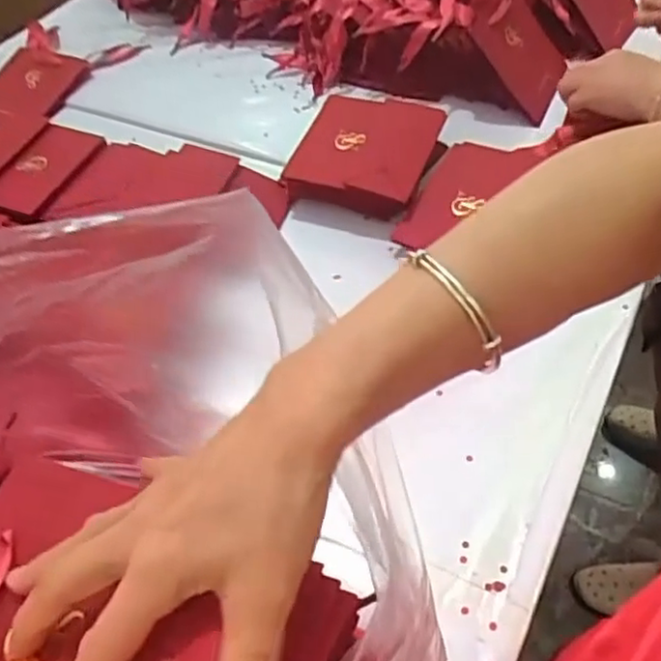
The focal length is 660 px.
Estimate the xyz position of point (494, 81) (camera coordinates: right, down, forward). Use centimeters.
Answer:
(19.7, -29.9, 79.7)

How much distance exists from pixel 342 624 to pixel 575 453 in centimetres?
29.9

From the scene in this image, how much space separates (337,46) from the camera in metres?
0.846

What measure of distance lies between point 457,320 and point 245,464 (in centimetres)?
9.5

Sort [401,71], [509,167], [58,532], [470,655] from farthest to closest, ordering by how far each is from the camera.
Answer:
[401,71] → [509,167] → [470,655] → [58,532]

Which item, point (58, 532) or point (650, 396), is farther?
point (650, 396)

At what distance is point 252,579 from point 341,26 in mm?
758

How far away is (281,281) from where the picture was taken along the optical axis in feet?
0.898

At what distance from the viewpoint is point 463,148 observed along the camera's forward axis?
74.7 centimetres

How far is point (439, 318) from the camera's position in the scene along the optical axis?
250mm

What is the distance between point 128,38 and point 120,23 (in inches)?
1.79

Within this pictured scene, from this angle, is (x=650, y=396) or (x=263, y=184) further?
(x=650, y=396)

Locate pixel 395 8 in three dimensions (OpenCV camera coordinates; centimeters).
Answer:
(8.0, -39.7, 81.6)

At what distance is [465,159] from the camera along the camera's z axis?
73.9 cm

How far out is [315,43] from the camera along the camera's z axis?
904mm

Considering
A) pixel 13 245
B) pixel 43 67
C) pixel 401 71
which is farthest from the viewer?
pixel 43 67

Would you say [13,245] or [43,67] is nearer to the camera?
[13,245]

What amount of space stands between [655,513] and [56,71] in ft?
4.503

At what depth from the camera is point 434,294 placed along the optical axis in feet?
0.840

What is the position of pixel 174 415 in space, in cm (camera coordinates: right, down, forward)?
(-7.7, 4.2, 32.7)

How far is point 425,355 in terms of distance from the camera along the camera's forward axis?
0.253m

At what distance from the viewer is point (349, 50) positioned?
0.852 m

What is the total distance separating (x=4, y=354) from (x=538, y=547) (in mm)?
380
